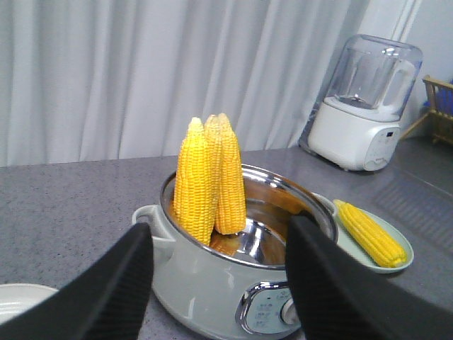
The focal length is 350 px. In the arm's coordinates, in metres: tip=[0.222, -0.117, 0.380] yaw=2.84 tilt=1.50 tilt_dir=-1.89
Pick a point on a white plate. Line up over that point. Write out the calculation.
White plate: at (18, 297)
Spot straight below the gripper: below the picture
Gap right in the picture ≈ -0.169 m
Gap up in the picture ≈ 0.206 m
Picture right, in the arm's axes = (cos(yaw), sin(yaw)) = (cos(2.84), sin(2.84)) = (-0.955, 0.297)
Picture up, in the arm's axes = (-sin(yaw), cos(yaw)) = (-0.297, -0.955)
Move = gap right · picture right + gap up · picture up = -0.169 · (-0.955, 0.297) + 0.206 · (-0.297, -0.955) = (0.100, -0.247) m
New position = tip + move = (0.222, -0.117) + (0.100, -0.247) = (0.322, -0.364) m
Length of the move = √(0.100² + (-0.247)²) = 0.266 m
Lined up to begin with (within 0.02 m)? 0.266 ≥ 0.02, so no
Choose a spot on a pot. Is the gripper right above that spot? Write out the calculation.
Pot: at (225, 290)
Spot straight below the gripper: below the picture
Gap right in the picture ≈ 0.058 m
Gap up in the picture ≈ 0.184 m
Picture right, in the arm's axes = (cos(yaw), sin(yaw)) = (cos(2.84), sin(2.84)) = (-0.955, 0.297)
Picture up, in the arm's axes = (-sin(yaw), cos(yaw)) = (-0.297, -0.955)
Move = gap right · picture right + gap up · picture up = 0.058 · (-0.955, 0.297) + 0.184 · (-0.297, -0.955) = (-0.110, -0.158) m
New position = tip + move = (0.222, -0.117) + (-0.110, -0.158) = (0.112, -0.275) m
Length of the move = √((-0.110)² + (-0.158)²) = 0.193 m
Lined up (within 0.02 m)? 0.193 ≥ 0.02, so no
